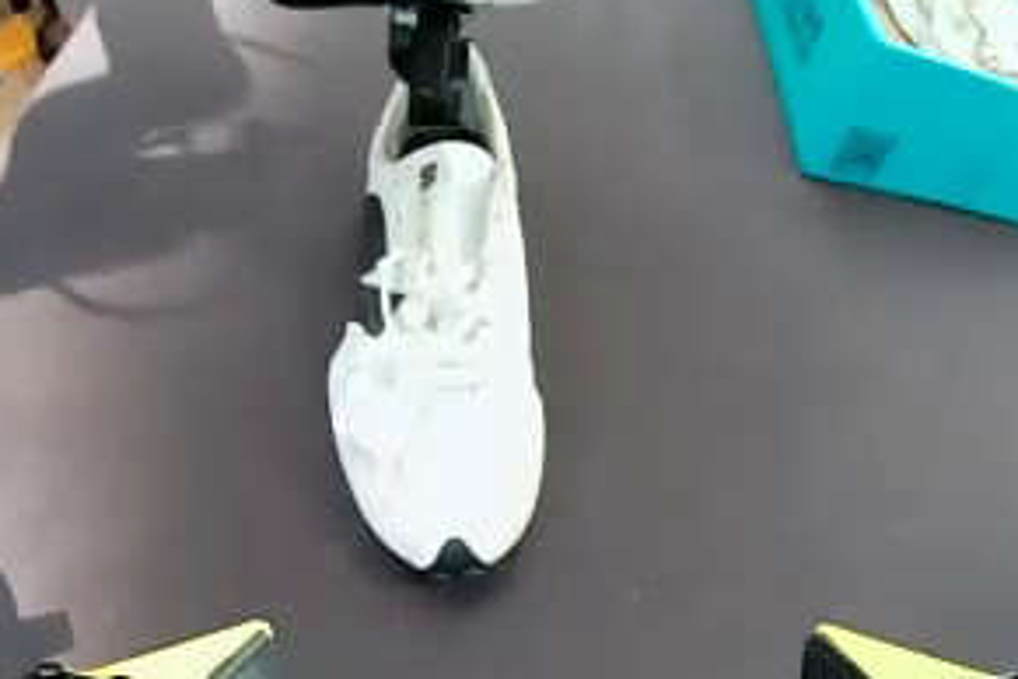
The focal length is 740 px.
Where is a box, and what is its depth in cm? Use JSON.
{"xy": [893, 120], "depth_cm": 47.5}
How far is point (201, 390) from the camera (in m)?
0.392
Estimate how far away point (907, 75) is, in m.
0.435
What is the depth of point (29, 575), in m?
0.324
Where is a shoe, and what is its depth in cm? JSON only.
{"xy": [435, 400], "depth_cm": 33.3}
